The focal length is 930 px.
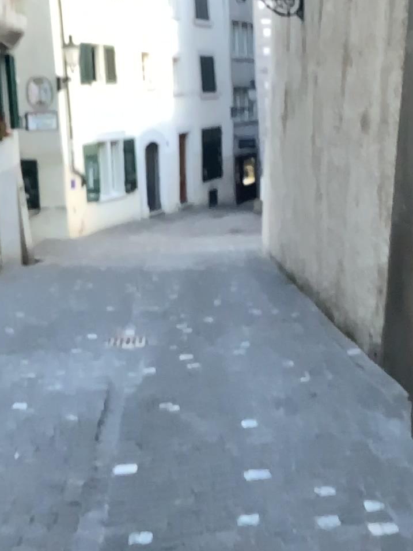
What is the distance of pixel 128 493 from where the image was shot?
12.6 feet

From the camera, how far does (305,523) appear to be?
3.40m

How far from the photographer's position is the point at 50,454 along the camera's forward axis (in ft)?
14.4

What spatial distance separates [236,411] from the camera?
4885 mm

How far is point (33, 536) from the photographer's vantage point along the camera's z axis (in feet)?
11.2
